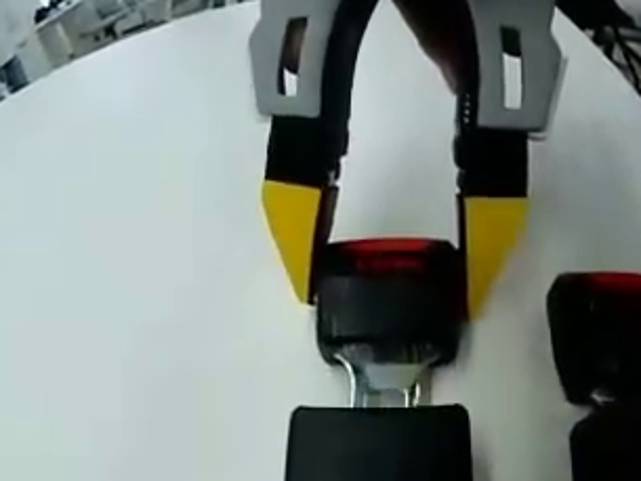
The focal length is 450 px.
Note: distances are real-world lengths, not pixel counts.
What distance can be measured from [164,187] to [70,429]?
15.1 cm

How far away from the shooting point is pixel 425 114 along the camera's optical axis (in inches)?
10.63

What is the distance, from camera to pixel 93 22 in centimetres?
324.5

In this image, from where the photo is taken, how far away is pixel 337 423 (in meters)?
0.110

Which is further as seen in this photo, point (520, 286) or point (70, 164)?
point (70, 164)

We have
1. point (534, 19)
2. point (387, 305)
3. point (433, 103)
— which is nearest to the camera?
point (534, 19)

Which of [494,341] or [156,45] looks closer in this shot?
[494,341]

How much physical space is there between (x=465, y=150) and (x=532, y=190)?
0.089 metres

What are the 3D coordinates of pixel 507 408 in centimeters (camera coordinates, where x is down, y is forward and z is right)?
(5.6, 13.5, 6.4)

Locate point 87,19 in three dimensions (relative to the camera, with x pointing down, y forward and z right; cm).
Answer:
(-204.9, 321.0, -203.4)

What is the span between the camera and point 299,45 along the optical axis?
0.501 ft

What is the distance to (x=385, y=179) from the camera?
228mm

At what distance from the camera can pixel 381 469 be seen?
100mm

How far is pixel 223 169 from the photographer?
0.263 meters

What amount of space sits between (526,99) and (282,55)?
0.083 m

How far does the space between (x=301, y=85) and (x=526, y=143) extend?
79 millimetres

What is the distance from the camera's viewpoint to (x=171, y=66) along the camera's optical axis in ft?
1.434

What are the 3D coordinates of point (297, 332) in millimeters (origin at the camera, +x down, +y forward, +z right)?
(36, 172, -9)

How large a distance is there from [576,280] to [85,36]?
4.288 meters

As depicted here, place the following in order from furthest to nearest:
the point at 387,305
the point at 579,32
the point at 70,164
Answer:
the point at 579,32 > the point at 70,164 > the point at 387,305

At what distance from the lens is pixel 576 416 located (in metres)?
0.127

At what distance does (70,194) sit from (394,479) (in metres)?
0.298

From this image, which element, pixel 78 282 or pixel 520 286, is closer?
pixel 520 286
